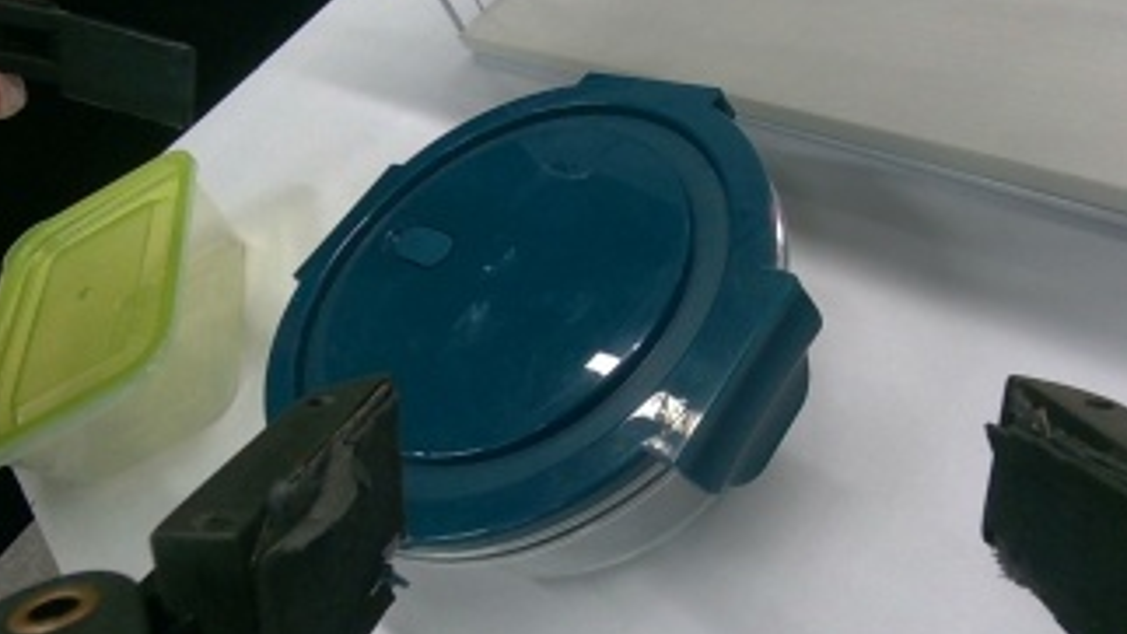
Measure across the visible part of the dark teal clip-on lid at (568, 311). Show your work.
Physical size ≈ 14.2 cm
Edges: (268, 412), (782, 240)
Size in the image = √((782 − 268)² + (412 − 240)²) = 542 px
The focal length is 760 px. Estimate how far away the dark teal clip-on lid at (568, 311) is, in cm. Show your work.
Depth = focal length × physical size / size in the image = 760 × 14.2 / 542 = 19.9 cm
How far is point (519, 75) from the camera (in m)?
0.381
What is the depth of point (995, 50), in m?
0.251
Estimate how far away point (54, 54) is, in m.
0.220
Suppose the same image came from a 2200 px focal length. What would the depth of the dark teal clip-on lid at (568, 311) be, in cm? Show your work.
Depth = focal length × physical size / size in the image = 2200 × 14.2 / 542 = 57.6 cm
